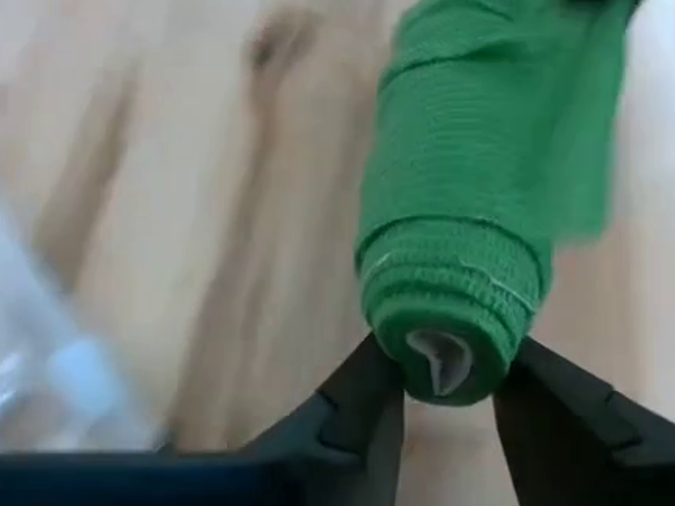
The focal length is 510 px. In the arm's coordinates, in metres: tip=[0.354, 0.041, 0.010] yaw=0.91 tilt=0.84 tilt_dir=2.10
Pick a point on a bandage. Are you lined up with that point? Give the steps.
Bandage: at (472, 195)
Spot straight below the gripper: (448, 355)
Error right in the picture ≈ -0.013 m (measured in the arm's xy plane; from this camera angle, the point appears right of the landing spot)
Error up in the picture ≈ 0.018 m
Picture right, in the arm's axes = (cos(yaw), sin(yaw)) = (cos(0.91), sin(0.91)) = (0.614, 0.790)
Picture up, in the arm's axes = (-sin(yaw), cos(yaw)) = (-0.790, 0.614)
Move = error right × picture right + error up × picture up = -0.013 × (0.614, 0.790) + 0.018 × (-0.790, 0.614) = (-0.022, 0.001) m
Target = tip + move = (0.354, 0.041) + (-0.022, 0.001) = (0.332, 0.042) m
Distance to move = √((-0.022)² + 0.001²) = 0.022 m
Lined up (within 0.02 m)? 0.022 ≥ 0.02, so no
